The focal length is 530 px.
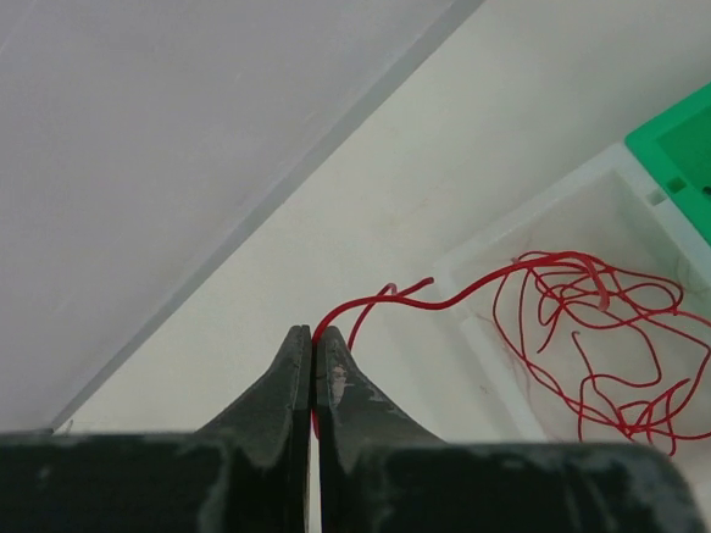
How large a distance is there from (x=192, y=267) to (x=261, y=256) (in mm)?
80

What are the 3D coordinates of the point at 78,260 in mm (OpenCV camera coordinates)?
(-225, -5, 414)

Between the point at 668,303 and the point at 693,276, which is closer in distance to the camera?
the point at 693,276

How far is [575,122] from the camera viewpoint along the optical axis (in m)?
0.366

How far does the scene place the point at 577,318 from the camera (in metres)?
0.334

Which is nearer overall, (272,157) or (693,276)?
(693,276)

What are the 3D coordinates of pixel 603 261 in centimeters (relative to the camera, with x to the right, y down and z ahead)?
(15.1, -0.3, 33.2)

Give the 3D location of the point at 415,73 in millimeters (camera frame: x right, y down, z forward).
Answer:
(48, -156, 429)

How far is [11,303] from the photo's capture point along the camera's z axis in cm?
40.6

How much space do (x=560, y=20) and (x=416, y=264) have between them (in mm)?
201

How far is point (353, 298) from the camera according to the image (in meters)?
0.416

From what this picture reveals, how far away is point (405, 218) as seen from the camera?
1.341ft

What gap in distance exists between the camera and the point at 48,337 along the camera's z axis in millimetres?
461

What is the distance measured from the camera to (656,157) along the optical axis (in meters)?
0.266

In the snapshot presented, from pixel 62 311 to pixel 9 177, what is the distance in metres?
0.159

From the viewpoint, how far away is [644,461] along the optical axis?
0.110 ft

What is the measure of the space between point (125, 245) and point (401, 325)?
237 mm

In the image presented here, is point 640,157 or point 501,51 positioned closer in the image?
point 640,157

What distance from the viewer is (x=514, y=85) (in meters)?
0.389

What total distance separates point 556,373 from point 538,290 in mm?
53

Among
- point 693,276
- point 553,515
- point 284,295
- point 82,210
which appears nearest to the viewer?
point 553,515

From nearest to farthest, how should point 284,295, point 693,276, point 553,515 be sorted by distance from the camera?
1. point 553,515
2. point 693,276
3. point 284,295
